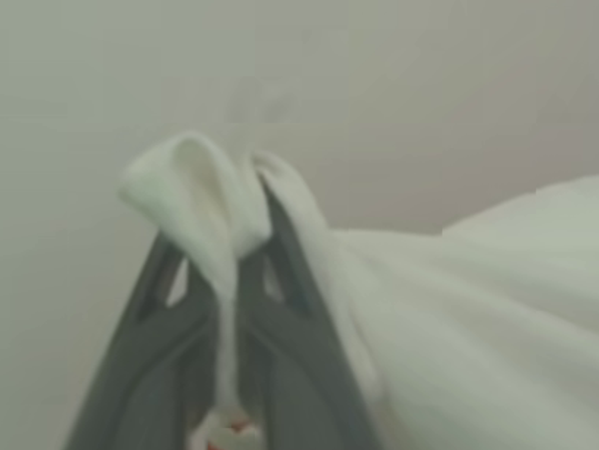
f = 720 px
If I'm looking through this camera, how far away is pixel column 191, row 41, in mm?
245

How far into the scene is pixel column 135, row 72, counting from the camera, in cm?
24.9

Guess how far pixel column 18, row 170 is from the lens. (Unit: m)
0.262

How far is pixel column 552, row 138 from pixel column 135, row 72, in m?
0.155

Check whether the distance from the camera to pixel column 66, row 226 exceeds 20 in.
no

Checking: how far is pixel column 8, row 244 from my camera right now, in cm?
27.5

